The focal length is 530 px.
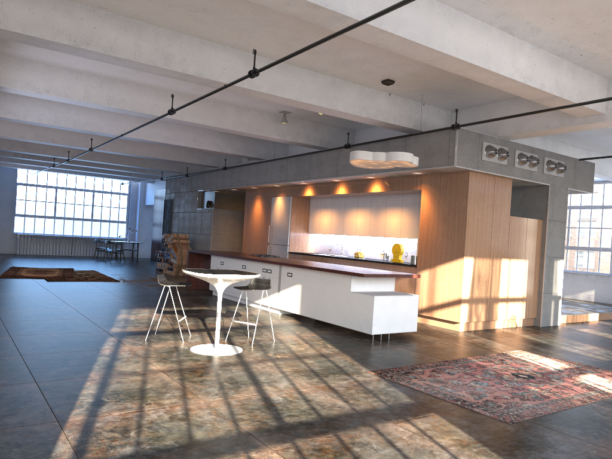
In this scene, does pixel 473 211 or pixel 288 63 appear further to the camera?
pixel 473 211

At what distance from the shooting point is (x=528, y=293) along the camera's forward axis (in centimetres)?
997

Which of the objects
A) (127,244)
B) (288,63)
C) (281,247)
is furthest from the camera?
(127,244)

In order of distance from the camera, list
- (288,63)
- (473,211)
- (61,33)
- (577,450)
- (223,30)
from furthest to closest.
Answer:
(473,211) → (288,63) → (223,30) → (61,33) → (577,450)

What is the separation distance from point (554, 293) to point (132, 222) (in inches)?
794

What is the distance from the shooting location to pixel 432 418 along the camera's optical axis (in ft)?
14.3

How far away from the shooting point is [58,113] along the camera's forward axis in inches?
443

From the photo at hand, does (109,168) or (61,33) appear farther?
(109,168)

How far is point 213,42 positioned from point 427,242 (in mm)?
4925

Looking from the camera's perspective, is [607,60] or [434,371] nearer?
[434,371]

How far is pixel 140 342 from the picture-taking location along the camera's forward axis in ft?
21.4

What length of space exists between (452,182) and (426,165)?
0.56 m

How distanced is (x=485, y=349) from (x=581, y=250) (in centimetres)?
1102

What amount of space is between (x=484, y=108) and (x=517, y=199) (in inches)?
88.4

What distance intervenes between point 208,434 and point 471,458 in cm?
182

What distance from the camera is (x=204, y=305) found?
1024 centimetres

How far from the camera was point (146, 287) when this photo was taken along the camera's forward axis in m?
12.7

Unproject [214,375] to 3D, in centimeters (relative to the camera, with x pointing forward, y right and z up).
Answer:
(524, -112, -133)

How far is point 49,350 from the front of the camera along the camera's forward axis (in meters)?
5.84

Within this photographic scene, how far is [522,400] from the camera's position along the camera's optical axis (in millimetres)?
5025

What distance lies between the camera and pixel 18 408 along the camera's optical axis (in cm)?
398

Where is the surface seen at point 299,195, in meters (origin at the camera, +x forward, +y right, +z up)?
(13.09, -0.73, 1.14)

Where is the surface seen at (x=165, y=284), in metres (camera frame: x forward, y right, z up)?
(6.97, -2.15, -0.57)
